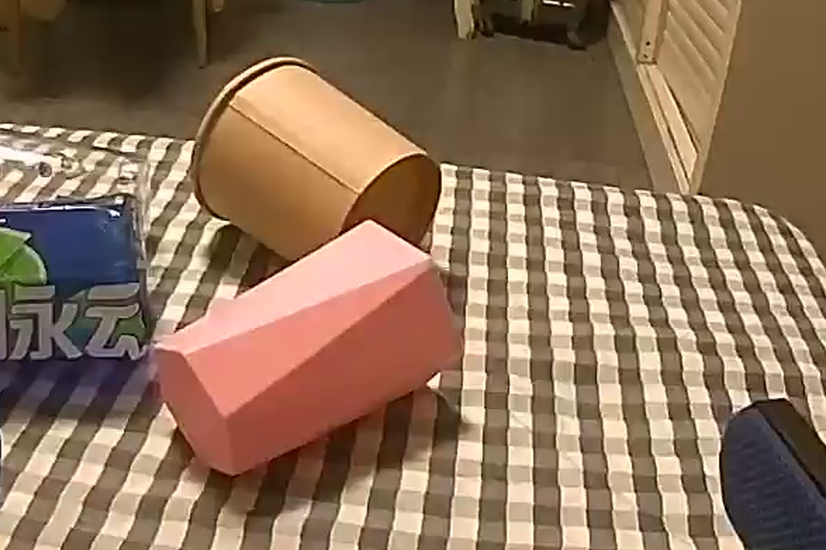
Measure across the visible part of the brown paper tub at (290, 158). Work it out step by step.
True span ≈ 7.3 cm
Edges: (265, 244), (365, 109)
Apparent span = √((365 − 265)² + (244 − 109)²) = 168 px
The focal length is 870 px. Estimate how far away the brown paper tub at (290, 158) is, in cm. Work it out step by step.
Depth = focal length × true span / apparent span = 870 × 7.3 / 168 = 37.8 cm
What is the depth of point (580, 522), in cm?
26.7
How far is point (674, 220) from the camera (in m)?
0.451
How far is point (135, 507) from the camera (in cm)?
26.5
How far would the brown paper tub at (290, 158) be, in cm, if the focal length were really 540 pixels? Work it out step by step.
Depth = focal length × true span / apparent span = 540 × 7.3 / 168 = 23.5 cm
